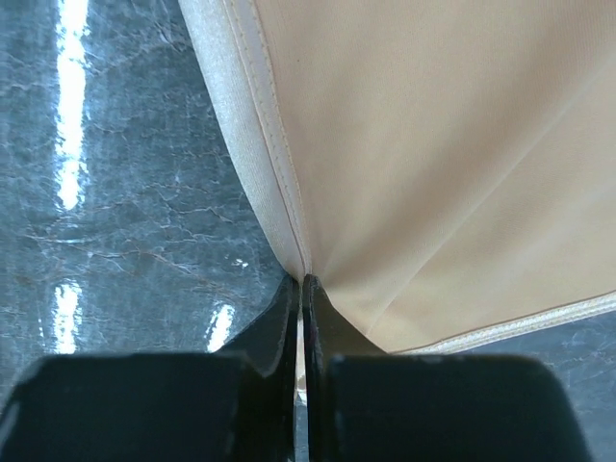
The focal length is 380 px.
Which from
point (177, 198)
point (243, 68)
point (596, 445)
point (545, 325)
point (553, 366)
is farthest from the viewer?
point (596, 445)

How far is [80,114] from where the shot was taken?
11.0cm

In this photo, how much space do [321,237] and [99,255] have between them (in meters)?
0.08

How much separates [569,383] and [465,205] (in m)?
0.17

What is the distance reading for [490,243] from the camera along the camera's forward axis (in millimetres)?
154

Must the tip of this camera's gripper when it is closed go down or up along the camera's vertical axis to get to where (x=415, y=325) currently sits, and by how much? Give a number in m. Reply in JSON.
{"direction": "down", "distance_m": 0.022}

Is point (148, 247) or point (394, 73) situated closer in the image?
point (394, 73)

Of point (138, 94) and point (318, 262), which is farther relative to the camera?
point (318, 262)

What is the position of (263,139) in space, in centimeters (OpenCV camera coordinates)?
(-1.3, -2.9, 11.8)

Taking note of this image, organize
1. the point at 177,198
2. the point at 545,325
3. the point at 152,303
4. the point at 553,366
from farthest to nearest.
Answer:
the point at 553,366, the point at 545,325, the point at 152,303, the point at 177,198

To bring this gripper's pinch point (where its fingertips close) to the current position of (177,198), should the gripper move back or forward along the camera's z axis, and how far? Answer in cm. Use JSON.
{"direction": "back", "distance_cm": 2.1}

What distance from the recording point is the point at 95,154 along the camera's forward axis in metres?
0.12

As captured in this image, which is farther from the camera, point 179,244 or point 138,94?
point 179,244

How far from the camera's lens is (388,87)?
0.12 m

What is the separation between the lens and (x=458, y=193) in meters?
0.14

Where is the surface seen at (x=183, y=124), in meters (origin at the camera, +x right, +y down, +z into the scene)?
(-0.038, -0.033, 0.116)

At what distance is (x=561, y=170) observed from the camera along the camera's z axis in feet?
0.47

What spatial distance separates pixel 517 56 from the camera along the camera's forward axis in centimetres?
11.7

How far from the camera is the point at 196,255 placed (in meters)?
0.14

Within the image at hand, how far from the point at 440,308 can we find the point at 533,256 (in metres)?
0.05

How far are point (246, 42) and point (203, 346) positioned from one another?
0.12m

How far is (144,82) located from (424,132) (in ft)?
0.29

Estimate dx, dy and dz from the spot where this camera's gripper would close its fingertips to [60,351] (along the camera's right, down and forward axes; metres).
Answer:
(-0.100, 0.029, 0.006)

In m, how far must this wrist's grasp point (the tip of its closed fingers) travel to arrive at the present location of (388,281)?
0.04

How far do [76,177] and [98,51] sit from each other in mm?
40

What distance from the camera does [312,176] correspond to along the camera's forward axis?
0.13m

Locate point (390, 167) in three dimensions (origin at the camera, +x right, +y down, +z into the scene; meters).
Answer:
(0.029, -0.022, 0.132)
